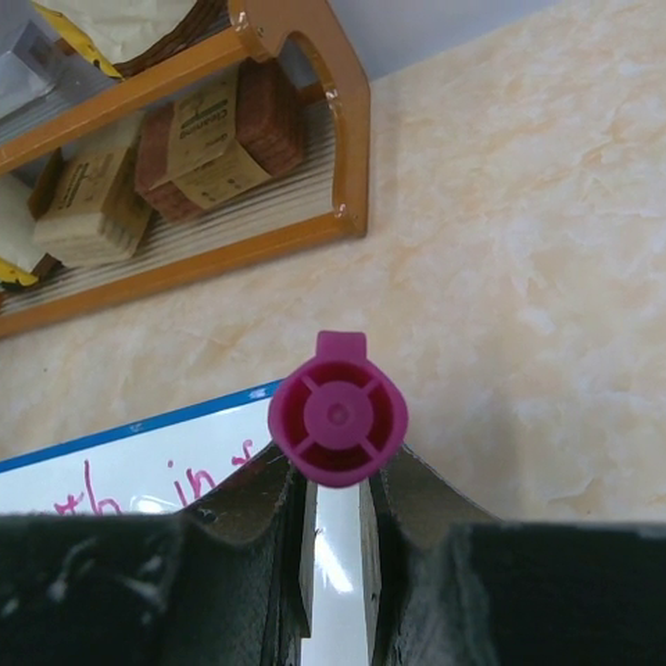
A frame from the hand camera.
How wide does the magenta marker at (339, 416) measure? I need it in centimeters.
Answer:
I'd put it at 1.7 cm.
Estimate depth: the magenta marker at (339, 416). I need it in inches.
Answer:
Its depth is about 2.9 in.
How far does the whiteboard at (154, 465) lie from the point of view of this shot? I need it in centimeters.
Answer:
24.0 cm.
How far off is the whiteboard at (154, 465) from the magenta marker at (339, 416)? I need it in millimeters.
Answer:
That's roughly 194 mm.
